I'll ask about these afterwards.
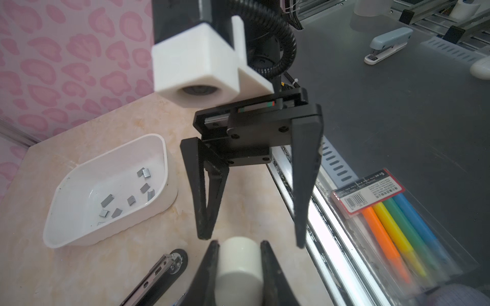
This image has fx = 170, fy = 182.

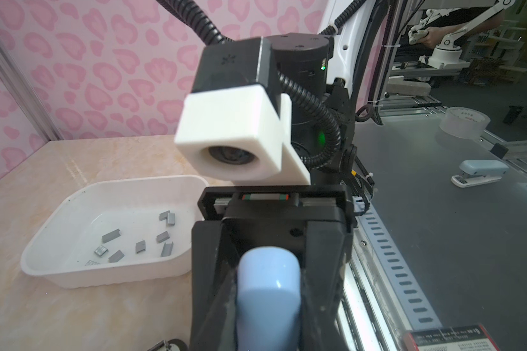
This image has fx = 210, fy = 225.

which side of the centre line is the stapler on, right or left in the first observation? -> right
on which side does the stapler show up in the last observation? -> right
